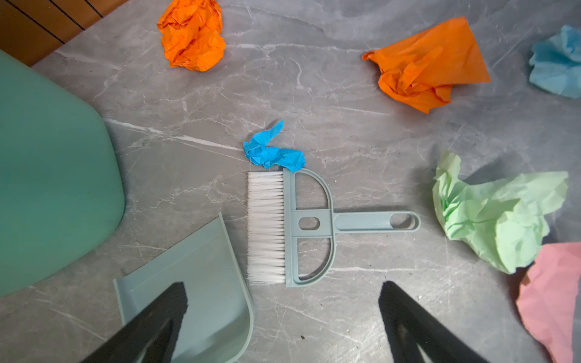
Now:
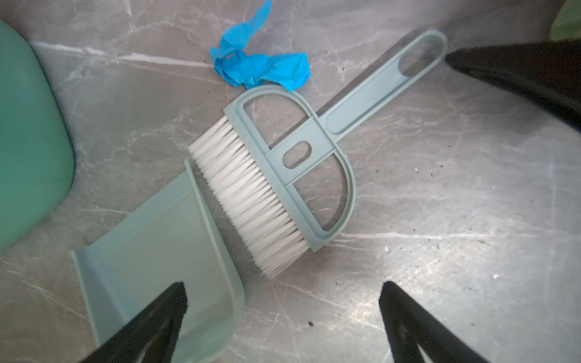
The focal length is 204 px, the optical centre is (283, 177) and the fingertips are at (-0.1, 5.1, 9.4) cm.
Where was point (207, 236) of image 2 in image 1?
[233, 267]
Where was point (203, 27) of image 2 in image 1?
[237, 125]
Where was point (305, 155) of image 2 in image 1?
[314, 227]
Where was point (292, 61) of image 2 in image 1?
[294, 154]
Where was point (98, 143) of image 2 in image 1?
[147, 195]
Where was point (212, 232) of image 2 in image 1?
[237, 264]
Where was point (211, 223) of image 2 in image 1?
[235, 258]
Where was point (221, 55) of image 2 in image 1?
[251, 149]
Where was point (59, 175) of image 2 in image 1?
[111, 217]
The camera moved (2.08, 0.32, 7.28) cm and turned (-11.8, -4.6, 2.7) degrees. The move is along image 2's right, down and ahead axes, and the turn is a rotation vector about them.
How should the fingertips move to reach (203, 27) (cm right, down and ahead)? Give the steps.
In image 1: (237, 125)
Lens distortion: small
Corrected for the turn = (237, 125) rotated by (11.8, 4.6, -2.7) degrees = (248, 80)
Disparity in y = 80 - 27 = 53 px
Pixels from centre = 80 - 177 = -97 px
Depth = (focal length · move down - pixels from centre · move ahead) / disparity = (204 · 0.32 - (-97) · 7.28) / 53 = (65.28 - (-706.16)) / 53 = 771.44 / 53 = 14.6 cm
Right of the camera ≈ -5.7 cm
Down from the camera ≈ -10.1 cm
From the fingertips = (right, down, depth) - fingertips = (-5.7, -10.1, 14.6) - (-0.1, 5.1, 9.4) = (-5.6, -15.2, 5.2) cm
If I closed now, would that point be between the fingertips? no
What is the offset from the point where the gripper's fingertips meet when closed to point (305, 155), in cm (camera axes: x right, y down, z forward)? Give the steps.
In image 1: (314, 227)
Lens distortion: small, but non-square pixels can throw off triangulation
Depth ≈ 13.8 cm
Right of the camera = (x - centre x) · depth / focal length = (305 - 283) · 13.8 / 204 = 1.5 cm
Down from the camera = (y - centre y) · depth / focal length = (155 - 177) · 13.8 / 204 = -1.5 cm
From the fingertips = (right, down, depth) - fingertips = (1.5, -1.5, 13.8) - (-0.1, 5.1, 9.4) = (1.6, -6.6, 4.4) cm
If I closed now, would that point be between the fingertips? no
